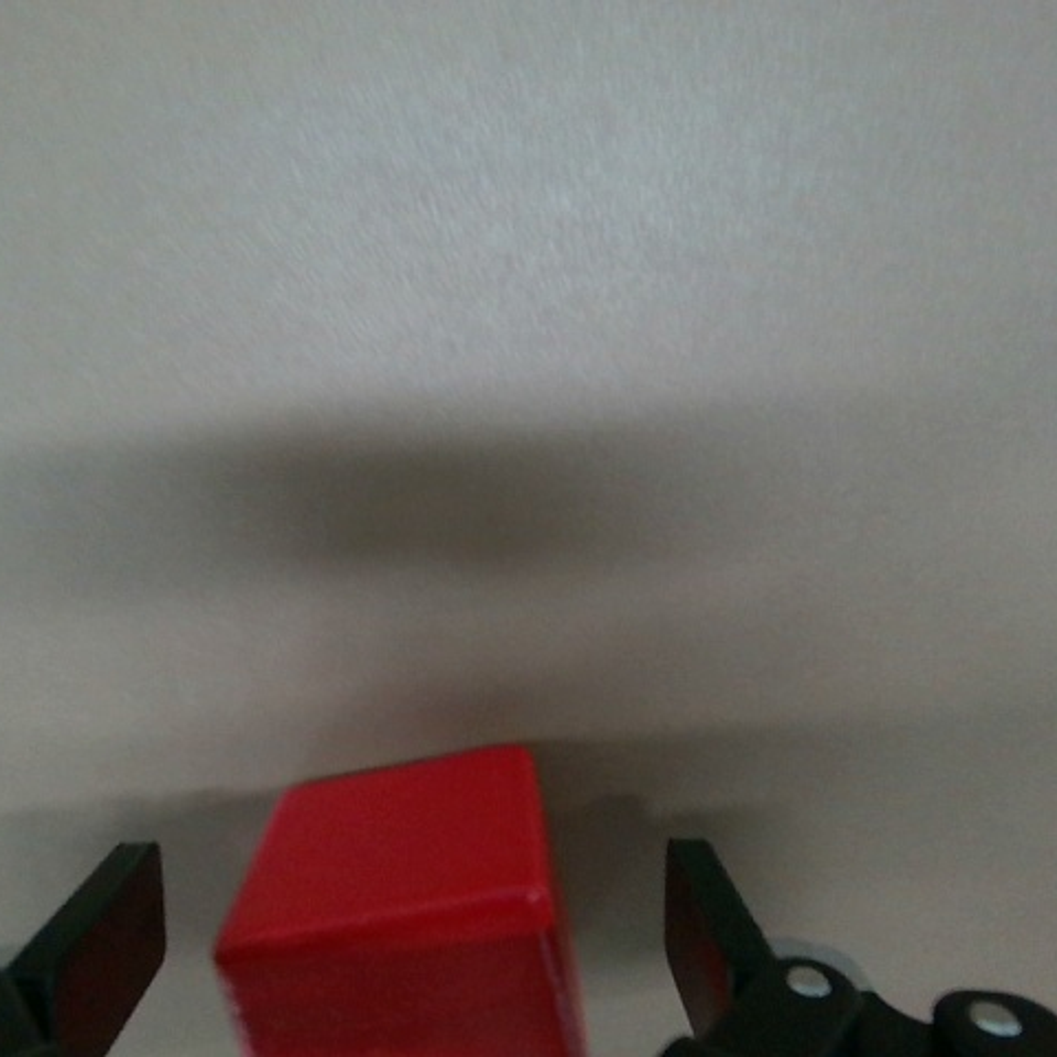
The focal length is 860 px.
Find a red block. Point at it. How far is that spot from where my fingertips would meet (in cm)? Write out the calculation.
Where the fingertips would meet: pixel (415, 860), depth ≈ 16.4 cm
Red block: pixel (397, 930), depth ≈ 11.8 cm
Forward = object depth - fingertip depth = 11.8 - 16.4 = -4.6 cm
Right of the fingertips ≈ 0.0 cm
Down from the fingertips ≈ -0.8 cm
Distance = √(forward² + right² + down²) = √((-4.6)² + 0.0² + (-0.8)²) = 4.7 cm
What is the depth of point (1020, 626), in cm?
15.6
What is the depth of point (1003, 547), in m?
0.153
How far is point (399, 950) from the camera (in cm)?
11.8
